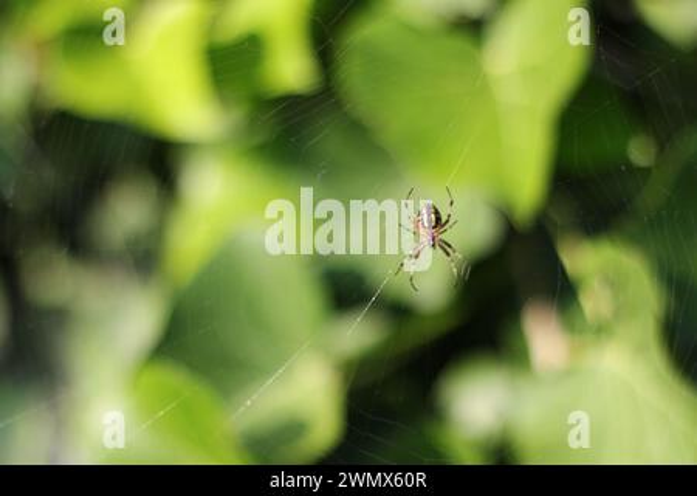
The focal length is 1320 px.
what depth is the green leaf at (259, 347) at
Use centimetres. Number only.
37.6
